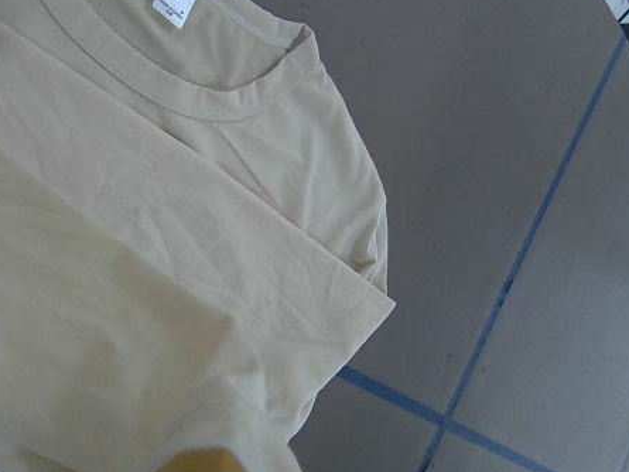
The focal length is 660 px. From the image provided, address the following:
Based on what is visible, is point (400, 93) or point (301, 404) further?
point (400, 93)

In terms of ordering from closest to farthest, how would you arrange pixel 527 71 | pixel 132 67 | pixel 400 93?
pixel 132 67, pixel 400 93, pixel 527 71

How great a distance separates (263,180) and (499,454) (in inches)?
16.07

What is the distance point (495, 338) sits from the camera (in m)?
0.607

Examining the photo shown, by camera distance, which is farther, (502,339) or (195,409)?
(502,339)

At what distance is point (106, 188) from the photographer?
13.18 inches

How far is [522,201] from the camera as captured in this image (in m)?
0.593

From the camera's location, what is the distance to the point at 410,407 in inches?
21.54

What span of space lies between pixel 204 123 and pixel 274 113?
51mm

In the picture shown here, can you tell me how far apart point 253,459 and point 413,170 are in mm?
353

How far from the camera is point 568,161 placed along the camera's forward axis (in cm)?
63.0

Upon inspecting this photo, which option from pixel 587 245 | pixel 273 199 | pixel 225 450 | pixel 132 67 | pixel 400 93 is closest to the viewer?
pixel 225 450

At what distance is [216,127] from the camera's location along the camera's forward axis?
37.5 cm

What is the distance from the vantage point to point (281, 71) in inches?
15.61

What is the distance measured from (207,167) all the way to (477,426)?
0.387m

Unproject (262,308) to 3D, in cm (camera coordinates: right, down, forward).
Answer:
(-3.3, 4.6, 41.8)

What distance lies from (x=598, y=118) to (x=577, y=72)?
0.204 feet

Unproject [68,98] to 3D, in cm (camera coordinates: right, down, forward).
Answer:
(-12.0, -6.8, 31.4)

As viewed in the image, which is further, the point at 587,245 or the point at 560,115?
the point at 587,245

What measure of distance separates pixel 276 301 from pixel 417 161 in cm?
15.7

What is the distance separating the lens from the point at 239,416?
0.580 feet

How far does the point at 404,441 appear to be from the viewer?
0.551m

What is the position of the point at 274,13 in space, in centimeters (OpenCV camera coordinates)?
(-2.3, -13.2, 38.7)
